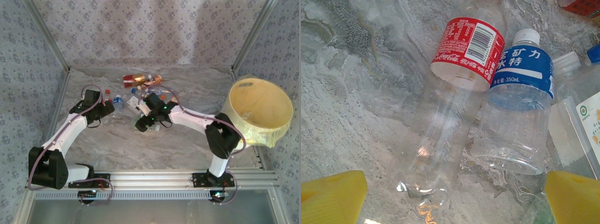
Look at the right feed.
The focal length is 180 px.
Looking through the wrist camera, the vertical separation between the gripper's forward line and the red label at pixel (467, 52) is 0.051m up.
In the plane at right angles to the fingers, the tool must move to align with the blue label at pixel (520, 70) by 0.061m right and 0.033m up.
From the viewpoint of this photo, the red label at pixel (467, 52) is 0.153m away.
The left/right displacement of the red label at pixel (467, 52) relative to the tool tip is 0.010m right.
